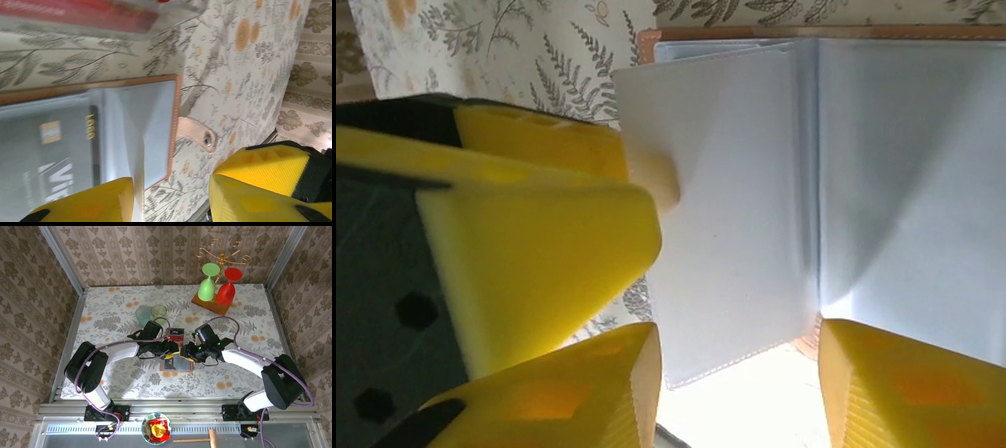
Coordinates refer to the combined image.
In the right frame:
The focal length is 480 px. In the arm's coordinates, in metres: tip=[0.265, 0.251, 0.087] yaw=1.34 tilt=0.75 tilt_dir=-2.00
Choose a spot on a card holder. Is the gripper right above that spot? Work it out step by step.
Card holder: pixel (929, 187)
Going straight down, the gripper lands at: (891, 230)
Gap right in the image ≈ 0.010 m
Gap up in the image ≈ 0.016 m
Image right, in the arm's axes = (cos(yaw), sin(yaw)) = (cos(1.34), sin(1.34)) = (0.229, 0.973)
Image up, in the arm's axes = (-sin(yaw), cos(yaw)) = (-0.973, 0.229)
Move = gap right * image right + gap up * image up = 0.010 * (0.229, 0.973) + 0.016 * (-0.973, 0.229) = (-0.013, 0.013) m
Target = tip + move = (0.265, 0.251) + (-0.013, 0.013) = (0.252, 0.264) m
Distance to move = sqrt((-0.013)^2 + 0.013^2) = 0.018 m
Lined up (within 0.02 m)? 0.018 < 0.02, so yes
